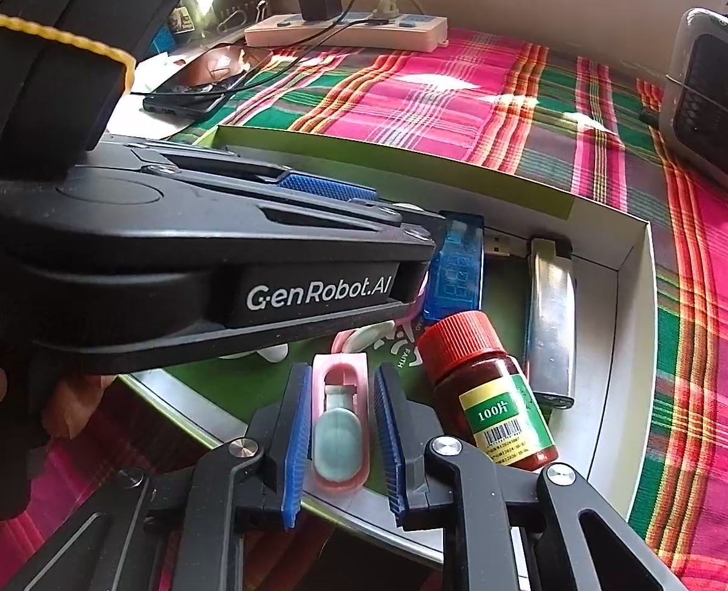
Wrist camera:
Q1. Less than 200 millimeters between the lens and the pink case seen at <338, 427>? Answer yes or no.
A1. yes

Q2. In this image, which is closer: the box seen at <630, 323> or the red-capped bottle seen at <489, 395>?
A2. The red-capped bottle, I think.

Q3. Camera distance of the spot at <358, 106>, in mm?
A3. Around 265 millimeters.

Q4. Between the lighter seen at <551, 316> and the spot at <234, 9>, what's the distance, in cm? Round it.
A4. Approximately 66 centimeters.

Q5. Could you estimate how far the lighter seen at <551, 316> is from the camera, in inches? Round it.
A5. 5 inches, roughly.

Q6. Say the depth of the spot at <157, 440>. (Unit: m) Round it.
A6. 0.13 meters.

